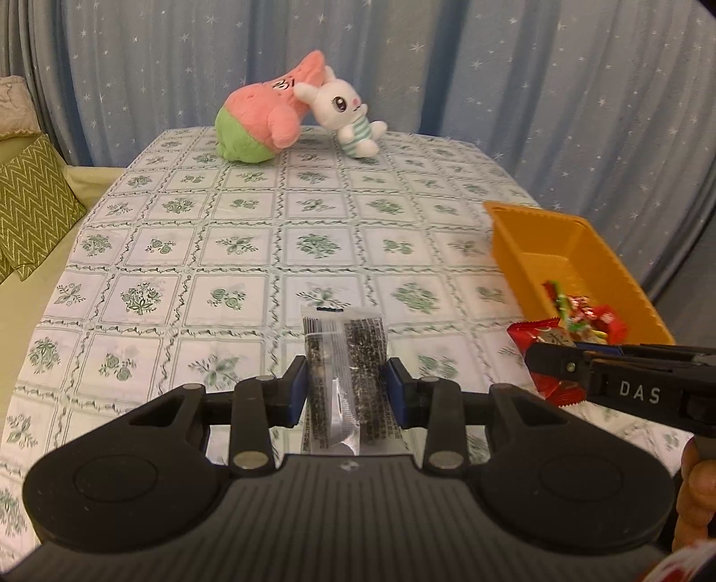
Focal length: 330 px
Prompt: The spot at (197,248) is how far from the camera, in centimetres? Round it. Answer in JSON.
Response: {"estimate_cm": 38}

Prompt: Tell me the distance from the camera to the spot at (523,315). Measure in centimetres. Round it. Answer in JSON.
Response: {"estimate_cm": 36}

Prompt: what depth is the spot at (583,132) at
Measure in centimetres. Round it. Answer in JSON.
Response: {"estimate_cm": 72}

